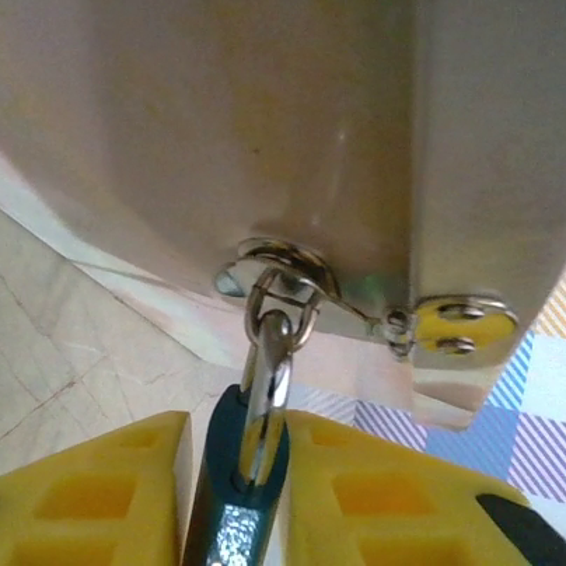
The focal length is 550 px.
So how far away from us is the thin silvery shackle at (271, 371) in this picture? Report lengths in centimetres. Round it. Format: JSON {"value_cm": 7}
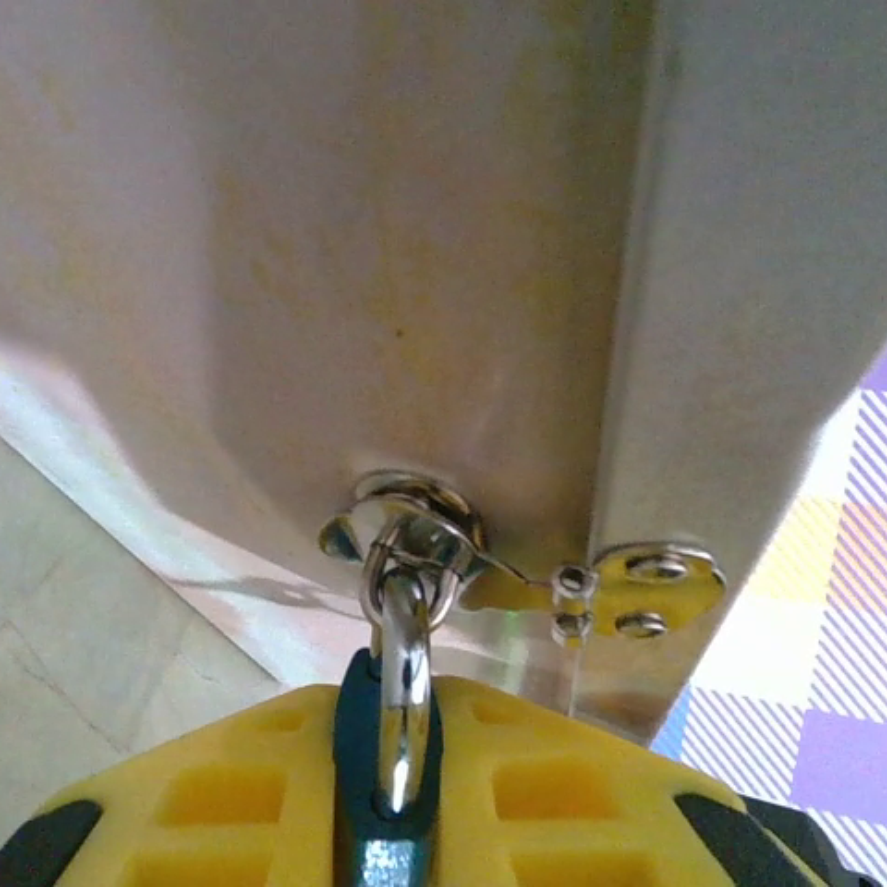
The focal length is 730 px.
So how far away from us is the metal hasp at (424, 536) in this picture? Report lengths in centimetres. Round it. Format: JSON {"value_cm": 7}
